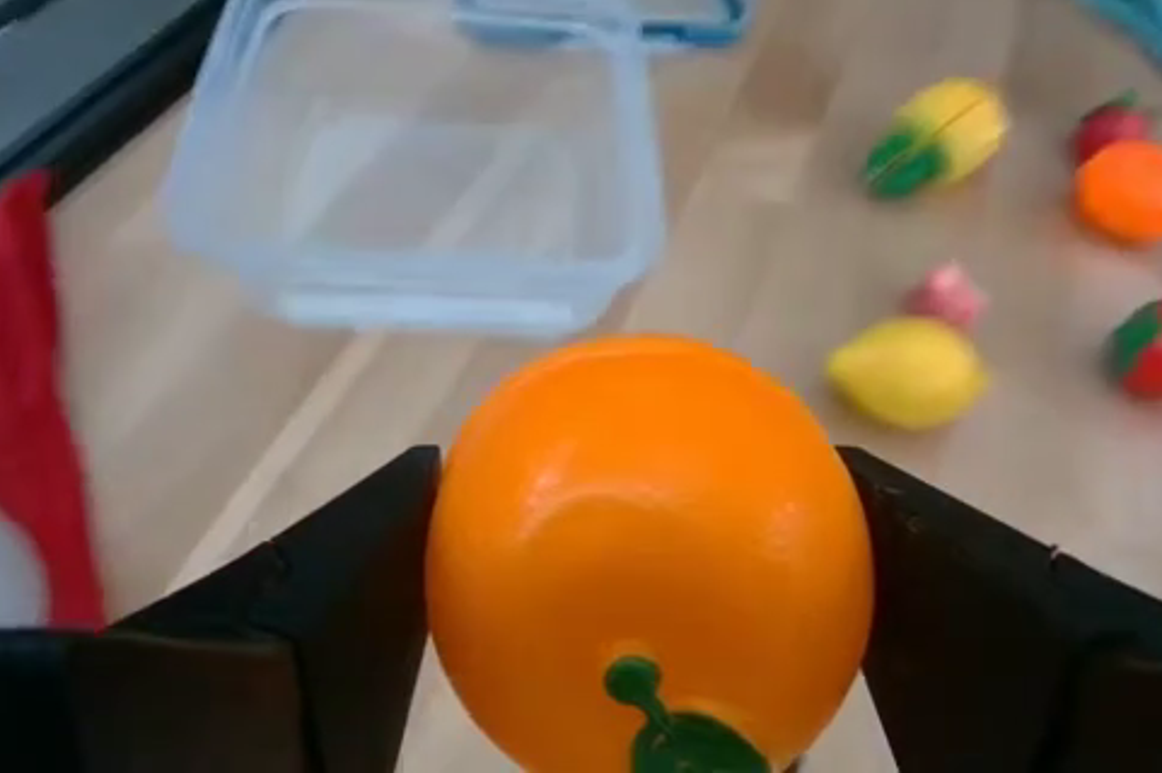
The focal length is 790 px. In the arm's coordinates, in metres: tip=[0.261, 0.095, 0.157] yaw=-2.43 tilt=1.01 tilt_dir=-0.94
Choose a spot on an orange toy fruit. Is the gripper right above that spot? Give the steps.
Orange toy fruit: pixel (651, 580)
Spot straight below the gripper: (637, 482)
Gap right in the picture ≈ -0.005 m
Gap up in the picture ≈ -0.022 m
Picture right, in the arm's axes = (cos(yaw), sin(yaw)) = (cos(-2.43), sin(-2.43)) = (-0.757, -0.653)
Picture up, in the arm's axes = (-sin(yaw), cos(yaw)) = (0.653, -0.757)
Move = gap right · picture right + gap up · picture up = -0.005 · (-0.757, -0.653) + (-0.022) · (0.653, -0.757) = (-0.011, 0.020) m
New position = tip + move = (0.261, 0.095) + (-0.011, 0.020) = (0.250, 0.115) m
Length of the move = √((-0.011)² + 0.020²) = 0.023 m
Lined up (within 0.02 m)? 0.023 ≥ 0.02, so no
